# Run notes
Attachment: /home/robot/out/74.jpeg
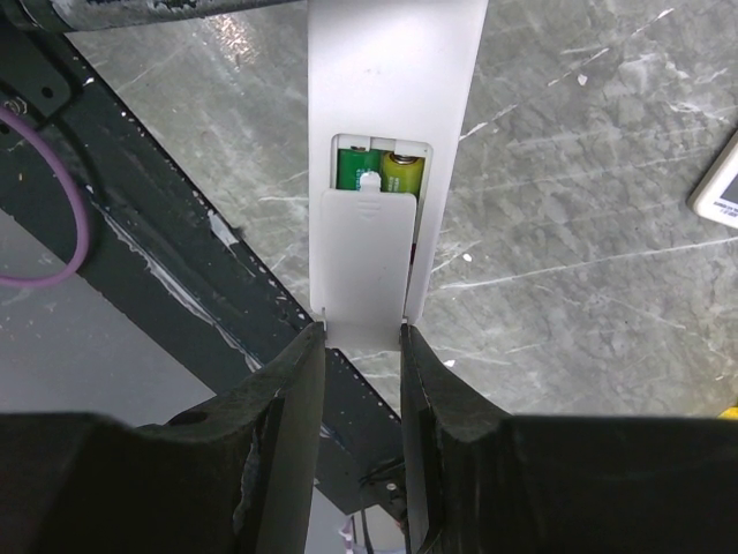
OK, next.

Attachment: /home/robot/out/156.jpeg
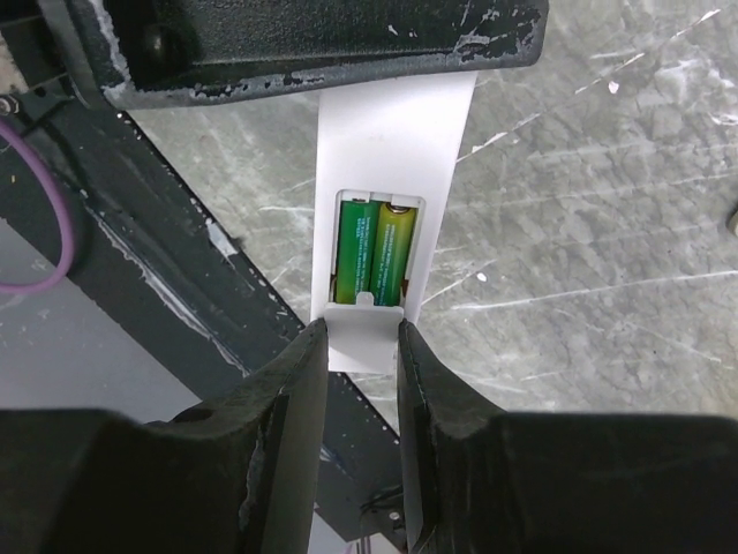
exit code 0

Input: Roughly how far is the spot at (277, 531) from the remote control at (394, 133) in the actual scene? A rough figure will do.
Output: Straight line: 94 millimeters.
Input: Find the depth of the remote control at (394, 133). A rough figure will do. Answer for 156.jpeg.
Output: It's roughly 119 millimeters from the lens.
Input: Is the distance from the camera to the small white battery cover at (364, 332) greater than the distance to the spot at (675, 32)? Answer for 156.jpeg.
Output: No.
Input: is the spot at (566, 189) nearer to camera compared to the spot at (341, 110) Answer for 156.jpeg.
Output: No.
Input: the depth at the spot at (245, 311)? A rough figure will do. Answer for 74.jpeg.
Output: Roughly 368 millimeters from the viewpoint.
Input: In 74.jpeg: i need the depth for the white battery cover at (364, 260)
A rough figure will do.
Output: The camera is 137 millimeters from the white battery cover at (364, 260).
